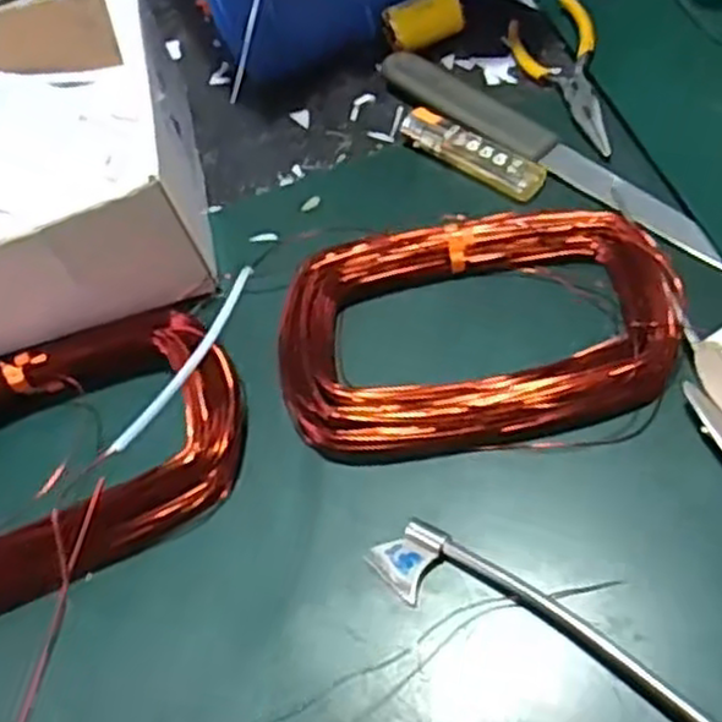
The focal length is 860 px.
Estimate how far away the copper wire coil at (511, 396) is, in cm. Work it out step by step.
Edges: (277, 368), (683, 298)
Actual size ≈ 18.8 cm
Apparent size = √((683 − 277)² + (368 − 298)²) = 412 px
Distance from the camera = focal length × actual size ÷ apparent size = 860 × 18.8 ÷ 412 = 39.2 cm
